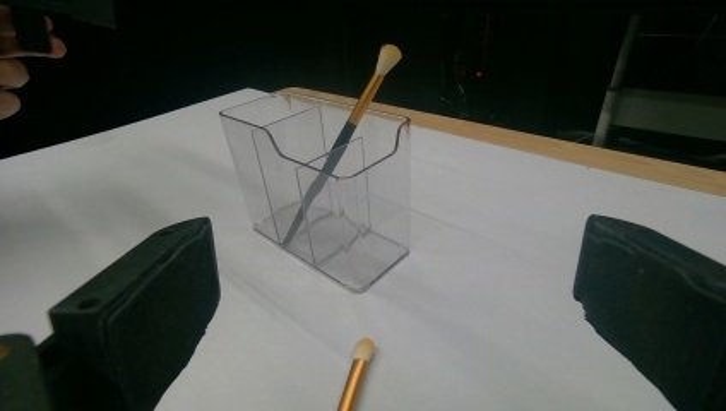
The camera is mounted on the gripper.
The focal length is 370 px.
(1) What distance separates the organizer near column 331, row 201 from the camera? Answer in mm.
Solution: Roughly 210 mm
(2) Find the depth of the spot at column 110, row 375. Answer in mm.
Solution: Roughly 53 mm
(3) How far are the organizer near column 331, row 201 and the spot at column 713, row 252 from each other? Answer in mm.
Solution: Roughly 264 mm
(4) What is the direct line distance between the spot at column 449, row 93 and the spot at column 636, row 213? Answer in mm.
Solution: Roughly 1641 mm
